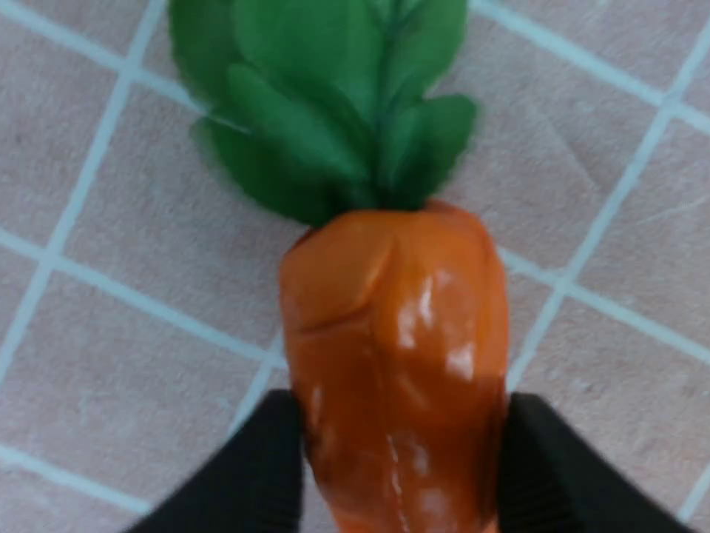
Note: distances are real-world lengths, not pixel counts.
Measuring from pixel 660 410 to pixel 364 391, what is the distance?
7.7 cm

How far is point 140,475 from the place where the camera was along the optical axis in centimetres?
14.7

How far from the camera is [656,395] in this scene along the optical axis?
14.0cm

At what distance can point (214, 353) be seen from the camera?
0.141 m

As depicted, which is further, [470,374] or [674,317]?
[674,317]

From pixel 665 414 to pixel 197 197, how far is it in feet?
0.356

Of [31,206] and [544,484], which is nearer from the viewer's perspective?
[544,484]

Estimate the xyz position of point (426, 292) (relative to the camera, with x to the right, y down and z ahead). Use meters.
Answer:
(0.011, 0.004, 0.098)

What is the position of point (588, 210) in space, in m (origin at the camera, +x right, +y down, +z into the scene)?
(0.047, -0.011, 0.133)

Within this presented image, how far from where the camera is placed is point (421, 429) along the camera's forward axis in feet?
0.327

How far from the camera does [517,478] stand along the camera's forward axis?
4.00 inches

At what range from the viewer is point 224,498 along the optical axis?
81 mm

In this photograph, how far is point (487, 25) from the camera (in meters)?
0.130

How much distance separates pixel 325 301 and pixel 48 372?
0.075 metres

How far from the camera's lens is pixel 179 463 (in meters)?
0.148

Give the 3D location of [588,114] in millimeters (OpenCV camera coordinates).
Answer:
(46, -30, 130)

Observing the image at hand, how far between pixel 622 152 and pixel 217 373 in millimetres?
94

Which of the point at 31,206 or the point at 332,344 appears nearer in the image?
the point at 332,344

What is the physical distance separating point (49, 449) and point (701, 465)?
0.464ft

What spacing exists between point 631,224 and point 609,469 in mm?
63

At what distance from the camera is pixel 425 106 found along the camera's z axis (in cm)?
12.7
